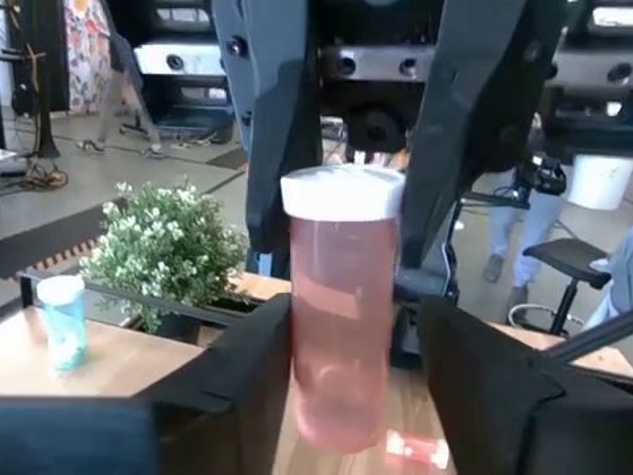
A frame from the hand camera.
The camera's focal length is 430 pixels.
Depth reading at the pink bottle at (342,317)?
9.5 cm.
